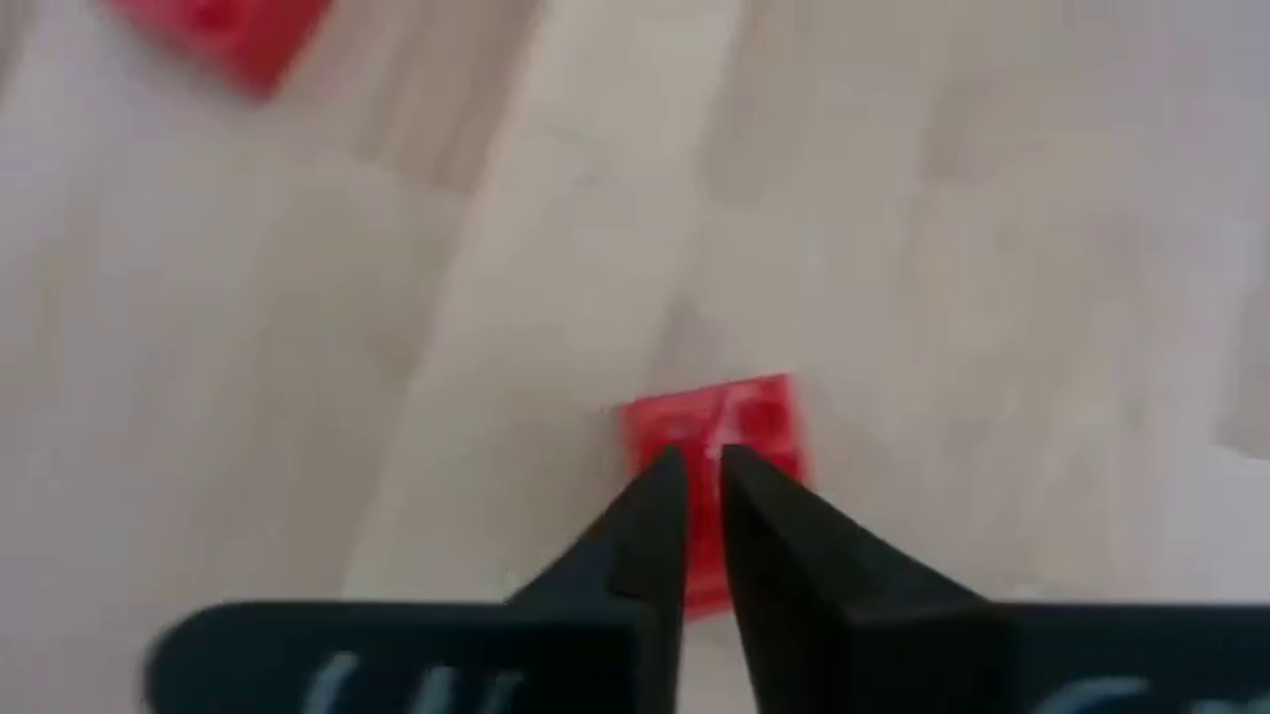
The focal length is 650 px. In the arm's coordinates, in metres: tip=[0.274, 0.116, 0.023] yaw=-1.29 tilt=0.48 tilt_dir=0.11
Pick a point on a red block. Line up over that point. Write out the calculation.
Red block: at (743, 413)
Spot straight below the gripper: (680, 465)
Error right in the image ≈ 0.008 m
Error up in the image ≈ 0.010 m
Image right, in the arm's axes = (cos(yaw), sin(yaw)) = (cos(-1.29), sin(-1.29)) = (0.277, -0.961)
Image up, in the arm's axes = (-sin(yaw), cos(yaw)) = (0.961, 0.277)
Move = error right · image right + error up · image up = 0.008 · (0.277, -0.961) + 0.010 · (0.961, 0.277) = (0.012, -0.005) m
Goal = tip + move = (0.274, 0.116) + (0.012, -0.005) = (0.286, 0.111) m
Distance to move = √(0.012² + (-0.005)²) = 0.013 m
Already lined up (within 0.02 m)? 0.013 < 0.02, so yes
